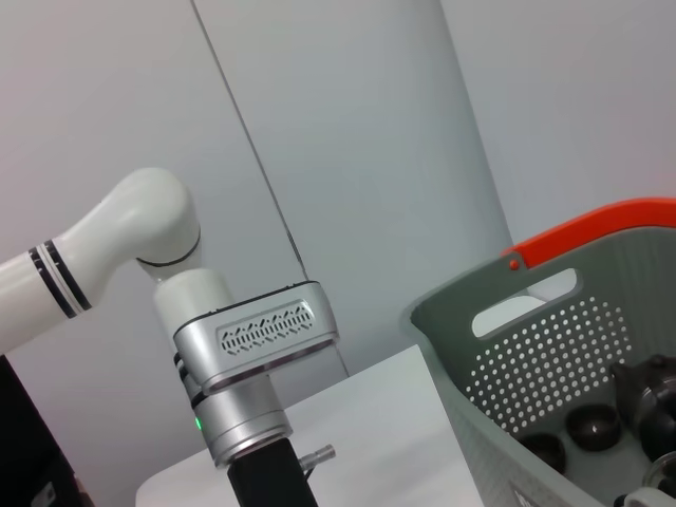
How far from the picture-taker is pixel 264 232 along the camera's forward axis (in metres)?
0.87

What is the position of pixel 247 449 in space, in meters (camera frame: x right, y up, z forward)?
(-0.063, -0.125, 0.418)

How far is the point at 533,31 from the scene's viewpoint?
0.71 meters

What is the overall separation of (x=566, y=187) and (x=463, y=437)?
399mm

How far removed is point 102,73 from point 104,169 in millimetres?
118

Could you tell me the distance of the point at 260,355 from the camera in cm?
41.7

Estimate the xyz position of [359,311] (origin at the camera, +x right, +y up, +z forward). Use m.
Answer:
(0.022, -0.077, 0.920)

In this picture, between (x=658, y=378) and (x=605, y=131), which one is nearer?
(x=658, y=378)

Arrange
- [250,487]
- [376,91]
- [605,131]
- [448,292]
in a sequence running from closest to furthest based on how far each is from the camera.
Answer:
[250,487] → [448,292] → [605,131] → [376,91]

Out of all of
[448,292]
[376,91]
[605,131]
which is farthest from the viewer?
[376,91]

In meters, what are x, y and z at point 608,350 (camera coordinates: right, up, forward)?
(0.246, -0.086, 0.602)

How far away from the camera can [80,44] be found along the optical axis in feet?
2.56

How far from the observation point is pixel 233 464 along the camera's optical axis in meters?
0.42

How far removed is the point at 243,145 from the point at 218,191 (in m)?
0.07

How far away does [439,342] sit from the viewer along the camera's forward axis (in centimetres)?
54.2

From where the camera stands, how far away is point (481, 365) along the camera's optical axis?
1.854 feet

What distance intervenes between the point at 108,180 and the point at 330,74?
0.32 metres

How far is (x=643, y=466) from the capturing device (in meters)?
0.53

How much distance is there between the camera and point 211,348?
41.4 centimetres

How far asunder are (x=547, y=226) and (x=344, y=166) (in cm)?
27.8

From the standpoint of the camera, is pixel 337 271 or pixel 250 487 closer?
pixel 250 487

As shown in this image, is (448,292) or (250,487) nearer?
(250,487)

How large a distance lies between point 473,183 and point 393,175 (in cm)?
11.8
